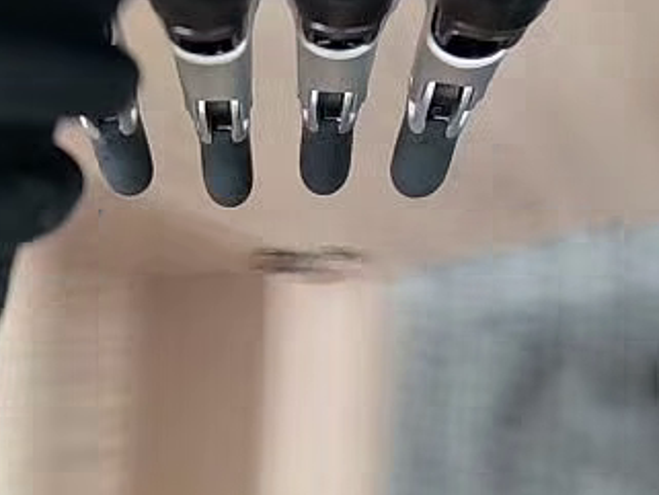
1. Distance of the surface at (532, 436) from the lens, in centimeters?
Roughly 64.1 cm.
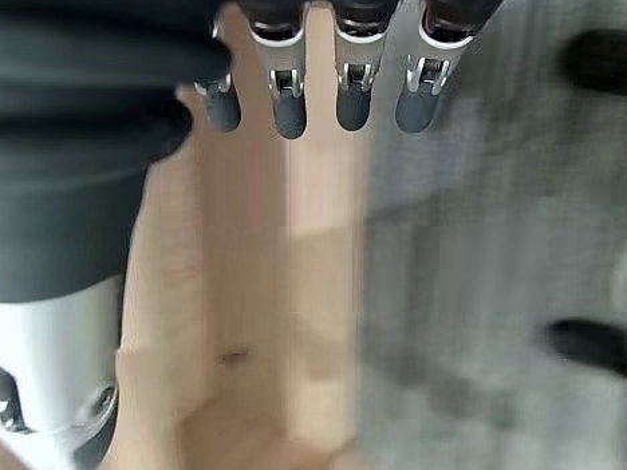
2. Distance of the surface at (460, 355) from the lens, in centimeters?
Roughly 75.5 cm.
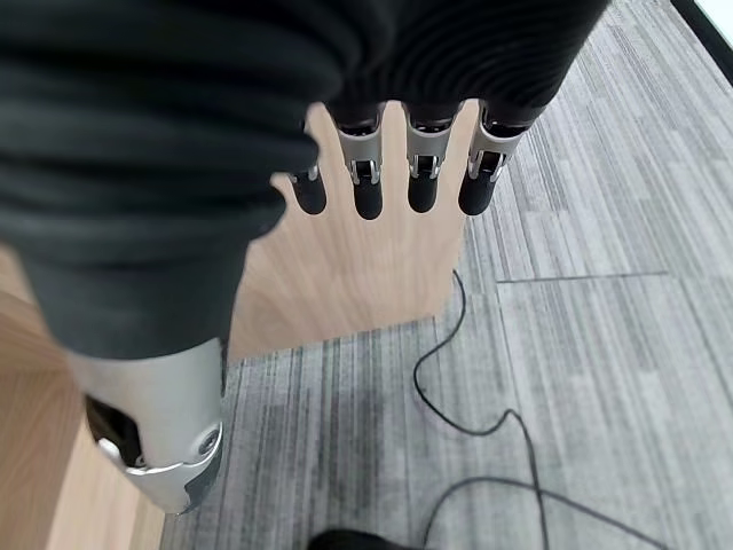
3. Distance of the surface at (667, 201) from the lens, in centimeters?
Roughly 66.4 cm.
